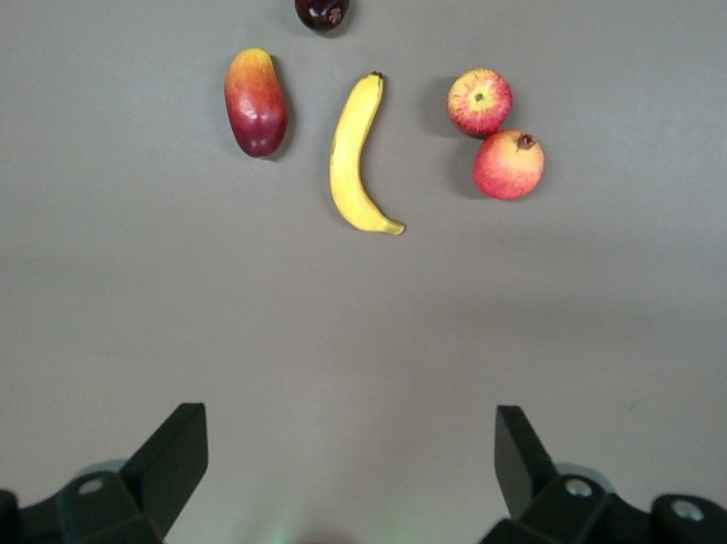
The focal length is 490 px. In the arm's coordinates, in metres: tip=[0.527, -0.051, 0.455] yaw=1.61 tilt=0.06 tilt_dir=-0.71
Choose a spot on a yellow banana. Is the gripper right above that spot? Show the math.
Yellow banana: at (356, 208)
Spot straight below the gripper: (389, 246)
Offset right in the picture ≈ -0.037 m
Offset up in the picture ≈ 0.050 m
Picture right, in the arm's axes = (cos(yaw), sin(yaw)) = (cos(1.61), sin(1.61)) = (-0.039, 0.999)
Picture up, in the arm's axes = (-sin(yaw), cos(yaw)) = (-0.999, -0.039)
Move = offset right × picture right + offset up × picture up = -0.037 × (-0.039, 0.999) + 0.050 × (-0.999, -0.039) = (-0.049, -0.039) m
Target = tip + move = (0.527, -0.051) + (-0.049, -0.039) = (0.478, -0.090) m
Length of the move = √((-0.049)² + (-0.039)²) = 0.063 m
Lined up (within 0.02 m)? 0.063 ≥ 0.02, so no
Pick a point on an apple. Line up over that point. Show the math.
Apple: at (508, 170)
Spot straight below the gripper: (389, 246)
Offset right in the picture ≈ 0.132 m
Offset up in the picture ≈ 0.092 m
Picture right, in the arm's axes = (cos(yaw), sin(yaw)) = (cos(1.61), sin(1.61)) = (-0.039, 0.999)
Picture up, in the arm's axes = (-sin(yaw), cos(yaw)) = (-0.999, -0.039)
Move = offset right × picture right + offset up × picture up = 0.132 × (-0.039, 0.999) + 0.092 × (-0.999, -0.039) = (-0.097, 0.128) m
Target = tip + move = (0.527, -0.051) + (-0.097, 0.128) = (0.430, 0.077) m
Length of the move = √((-0.097)² + 0.128²) = 0.161 m
Lined up to begin with (within 0.02 m)? 0.161 ≥ 0.02, so no
